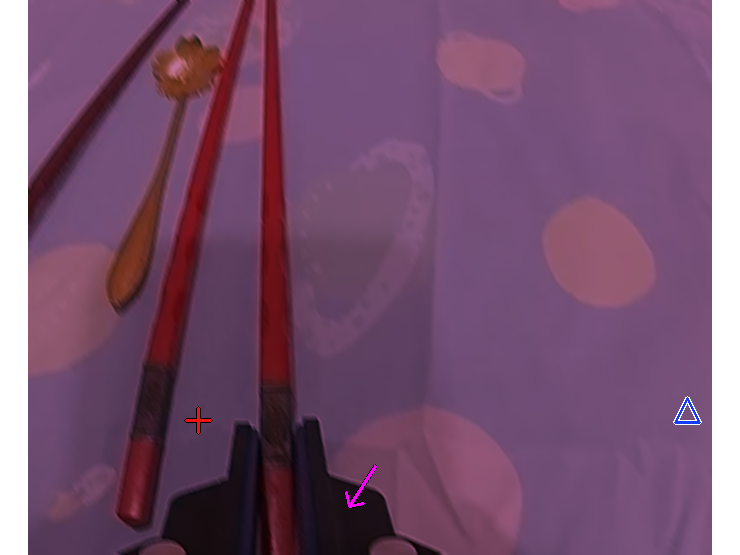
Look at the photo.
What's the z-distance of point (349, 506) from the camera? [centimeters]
8.7 cm
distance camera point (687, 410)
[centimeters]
13.0 cm
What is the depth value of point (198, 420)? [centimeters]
13.3 cm
